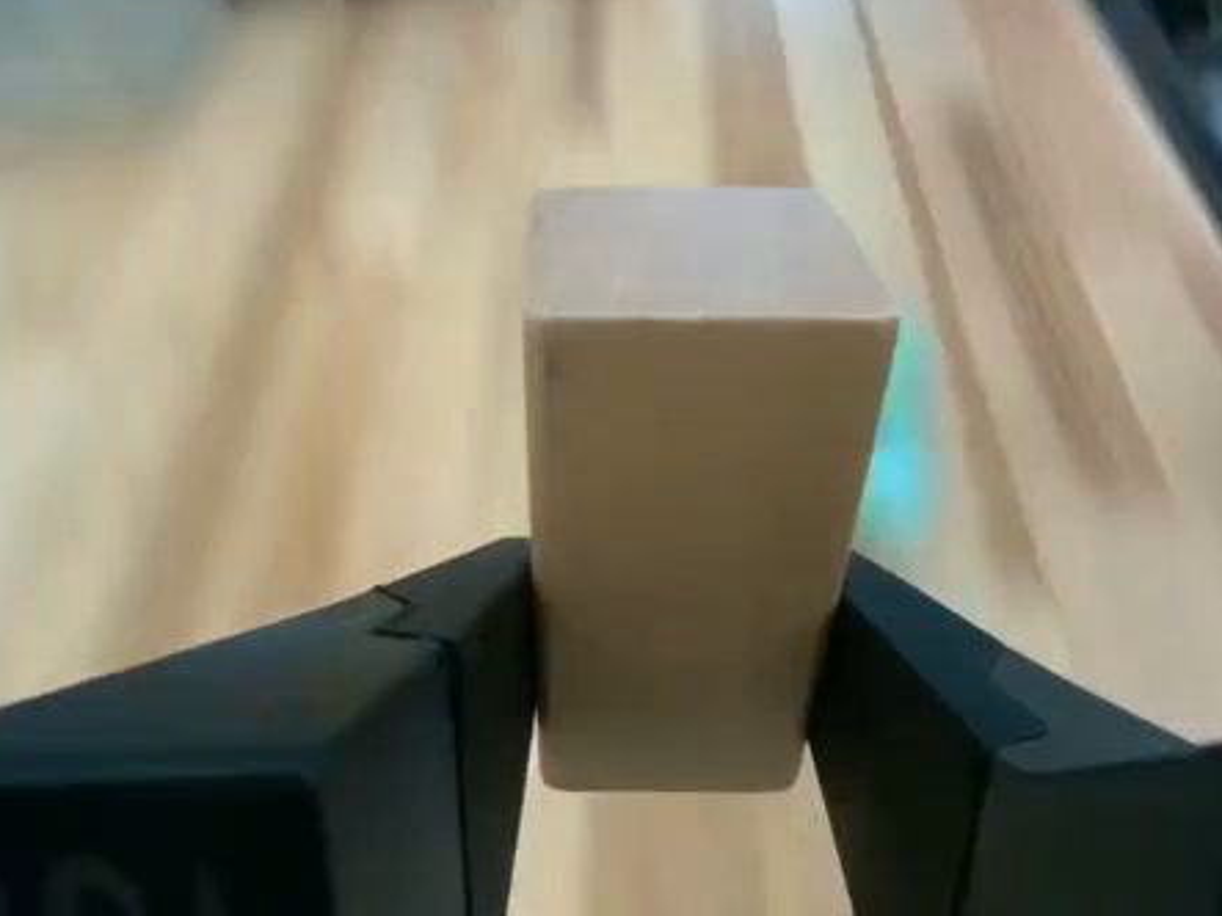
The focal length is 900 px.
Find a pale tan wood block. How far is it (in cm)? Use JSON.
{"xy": [704, 393], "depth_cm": 7.5}
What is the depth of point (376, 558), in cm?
30.1
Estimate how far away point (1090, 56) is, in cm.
40.1
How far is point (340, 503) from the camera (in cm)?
31.7
